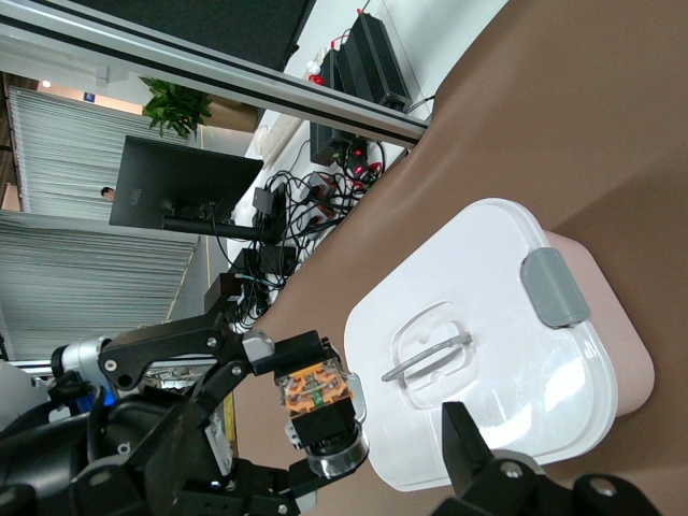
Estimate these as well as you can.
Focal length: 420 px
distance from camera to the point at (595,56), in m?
approx. 0.476 meters
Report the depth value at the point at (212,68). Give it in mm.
approx. 511 millimeters
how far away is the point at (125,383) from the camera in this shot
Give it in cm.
approx. 21.9 centimeters
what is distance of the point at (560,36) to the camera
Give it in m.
approx. 0.513 meters
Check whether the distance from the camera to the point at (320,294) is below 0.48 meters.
no
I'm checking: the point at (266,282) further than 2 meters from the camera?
no
